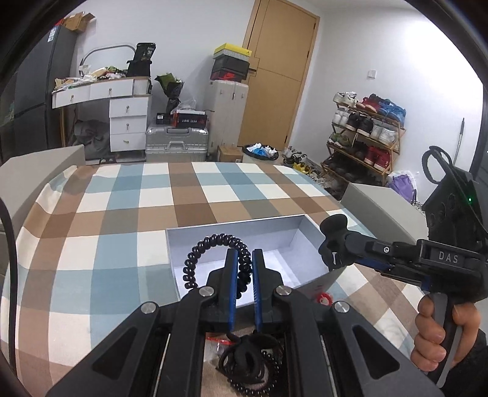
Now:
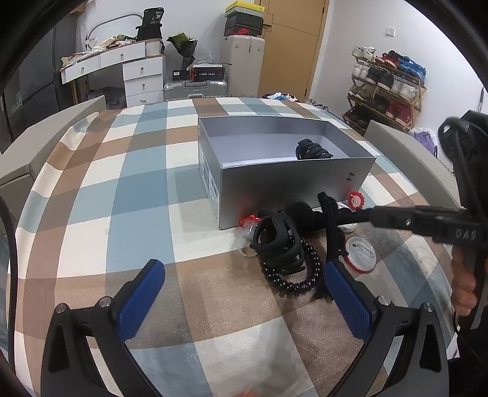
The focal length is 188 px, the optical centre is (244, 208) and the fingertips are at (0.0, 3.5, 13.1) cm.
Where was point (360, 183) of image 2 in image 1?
[328, 286]
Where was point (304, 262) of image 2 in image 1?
[265, 373]
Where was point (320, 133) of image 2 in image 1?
[295, 226]
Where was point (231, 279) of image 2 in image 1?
[204, 385]
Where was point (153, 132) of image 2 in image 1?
[125, 210]
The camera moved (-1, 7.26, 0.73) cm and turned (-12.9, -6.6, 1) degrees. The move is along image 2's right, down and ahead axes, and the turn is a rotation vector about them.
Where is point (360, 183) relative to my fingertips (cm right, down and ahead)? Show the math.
Same point in image 1: (328, 286)
Lens distortion: too large to triangulate
Depth by eye ≈ 19.5 cm
Right of the camera ≈ 14.0 cm
Down from the camera ≈ -3.1 cm
From the fingertips = (right, down, depth) − fingertips = (14.0, -3.1, 19.5) − (0.0, 3.5, 13.1) = (14.0, -6.6, 6.4) cm
Between the fingers? no
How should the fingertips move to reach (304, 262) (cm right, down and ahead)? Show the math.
Same point in image 1: (265, 373)
Lens distortion: too large to triangulate
Depth by eye ≈ 14.5 cm
Right of the camera ≈ 5.0 cm
Down from the camera ≈ 4.4 cm
From the fingertips = (right, down, depth) − fingertips = (5.0, 4.4, 14.5) − (0.0, 3.5, 13.1) = (5.0, 0.9, 1.4) cm
Between the fingers? no
